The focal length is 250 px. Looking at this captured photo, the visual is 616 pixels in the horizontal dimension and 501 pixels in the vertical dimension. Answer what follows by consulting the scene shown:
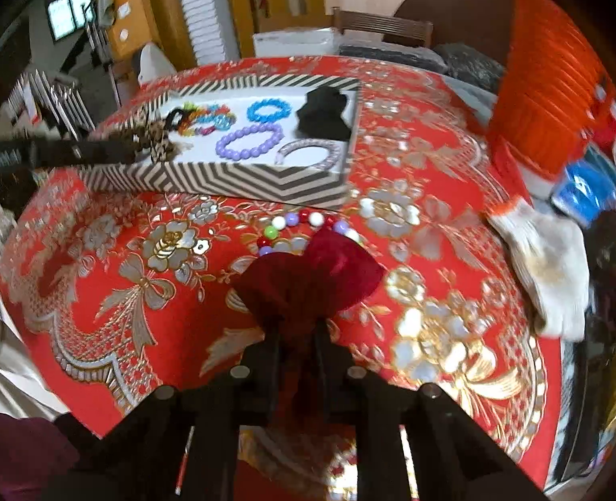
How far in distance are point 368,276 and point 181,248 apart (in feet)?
0.441

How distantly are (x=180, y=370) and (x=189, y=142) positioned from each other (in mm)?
254

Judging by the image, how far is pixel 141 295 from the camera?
0.146 metres

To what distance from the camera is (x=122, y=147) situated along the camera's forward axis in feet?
0.376

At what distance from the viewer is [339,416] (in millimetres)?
62

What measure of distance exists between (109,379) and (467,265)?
266 millimetres

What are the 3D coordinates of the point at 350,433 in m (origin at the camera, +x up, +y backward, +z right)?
(-0.093, -0.099, 0.024)

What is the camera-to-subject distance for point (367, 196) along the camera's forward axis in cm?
18.9

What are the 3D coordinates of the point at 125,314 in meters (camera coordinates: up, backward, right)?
(-0.045, -0.137, -0.131)

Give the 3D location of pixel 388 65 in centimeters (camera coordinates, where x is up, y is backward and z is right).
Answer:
(45.8, -45.5, 20.7)

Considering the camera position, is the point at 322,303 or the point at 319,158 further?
the point at 319,158

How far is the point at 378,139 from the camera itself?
239mm

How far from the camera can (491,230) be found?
168 mm

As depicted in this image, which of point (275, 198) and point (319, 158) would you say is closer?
point (275, 198)

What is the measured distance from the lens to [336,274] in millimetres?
122

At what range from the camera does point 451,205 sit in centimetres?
18.3

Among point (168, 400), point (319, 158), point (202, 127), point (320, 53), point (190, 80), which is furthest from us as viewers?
point (320, 53)

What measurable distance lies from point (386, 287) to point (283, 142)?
6.88 inches

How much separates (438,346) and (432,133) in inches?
9.95

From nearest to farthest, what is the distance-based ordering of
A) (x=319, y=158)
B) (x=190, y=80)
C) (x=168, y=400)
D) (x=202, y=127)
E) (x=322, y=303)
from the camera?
1. (x=168, y=400)
2. (x=322, y=303)
3. (x=319, y=158)
4. (x=202, y=127)
5. (x=190, y=80)

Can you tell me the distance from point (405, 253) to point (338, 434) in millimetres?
120

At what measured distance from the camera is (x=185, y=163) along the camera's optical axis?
6.40 inches

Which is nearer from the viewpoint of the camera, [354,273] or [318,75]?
[354,273]
